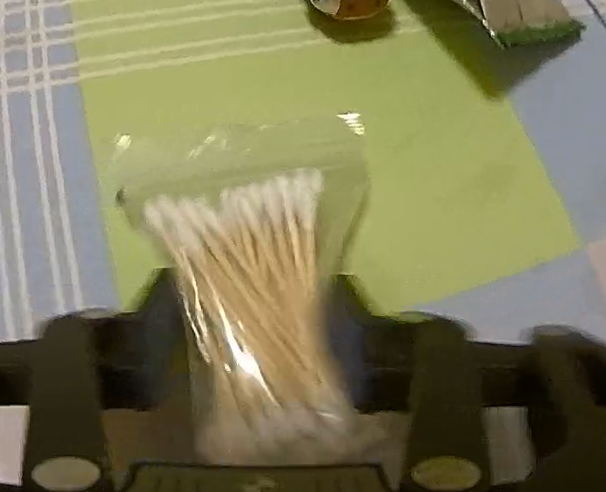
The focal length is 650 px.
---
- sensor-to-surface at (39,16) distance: 20 cm
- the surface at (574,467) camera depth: 6 cm
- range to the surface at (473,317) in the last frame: 19 cm
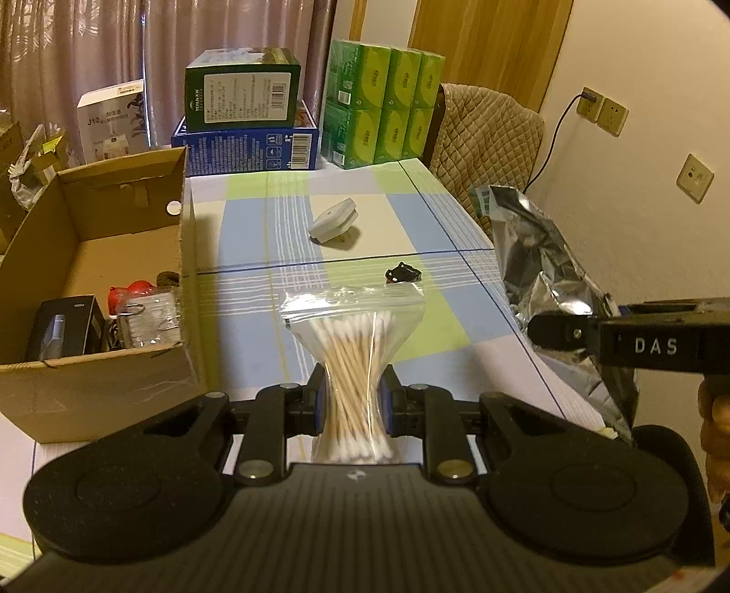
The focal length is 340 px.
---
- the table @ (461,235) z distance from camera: 57 cm
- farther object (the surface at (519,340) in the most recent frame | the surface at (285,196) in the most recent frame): the surface at (285,196) in the most recent frame
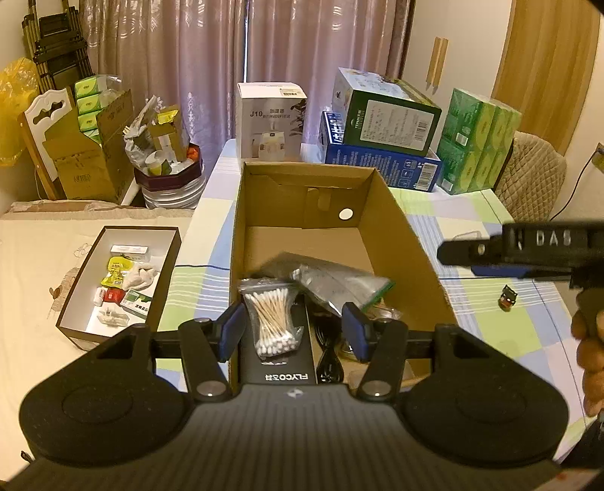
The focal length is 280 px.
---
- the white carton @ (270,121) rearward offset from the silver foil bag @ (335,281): 22 cm
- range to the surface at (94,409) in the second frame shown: 20 cm
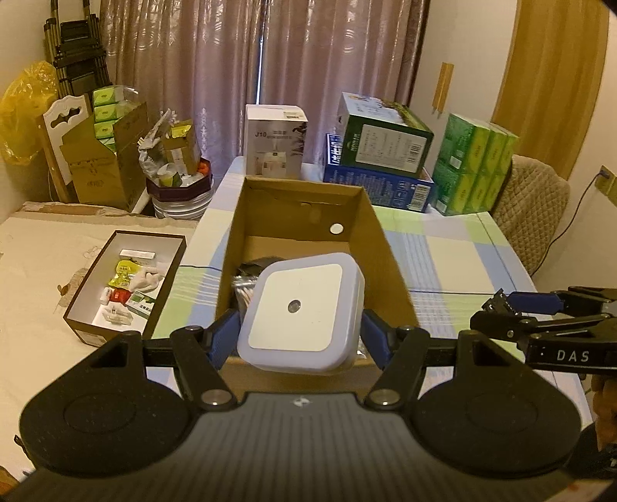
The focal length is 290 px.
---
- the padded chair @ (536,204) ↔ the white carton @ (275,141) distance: 95 cm
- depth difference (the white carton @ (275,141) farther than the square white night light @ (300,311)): 48 cm
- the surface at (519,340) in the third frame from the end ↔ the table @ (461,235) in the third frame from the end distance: 23 cm
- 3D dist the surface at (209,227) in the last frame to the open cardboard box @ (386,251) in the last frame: 36 cm
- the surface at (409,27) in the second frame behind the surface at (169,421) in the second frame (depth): 57 cm
